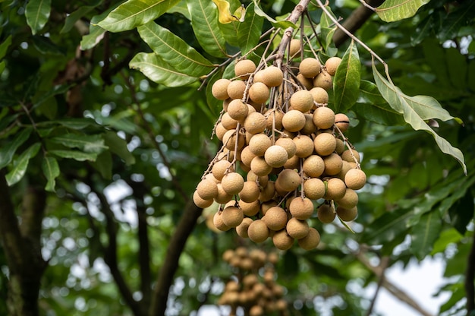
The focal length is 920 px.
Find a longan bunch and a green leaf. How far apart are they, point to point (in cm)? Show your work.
Longan bunch: at (281, 153), depth ≈ 94.7 cm
Green leaf: at (418, 112), depth ≈ 103.0 cm
Offset across the image ≈ 16.3 cm
Depth offset = 103.0 − 94.7 = 8.3 cm
Straight-line distance = √(offset across the image² + depth offset²) = √(16.3² + 8.3²) = 18.3 cm
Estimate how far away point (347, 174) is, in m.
0.996
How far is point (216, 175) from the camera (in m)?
1.002
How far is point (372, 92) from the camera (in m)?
1.105
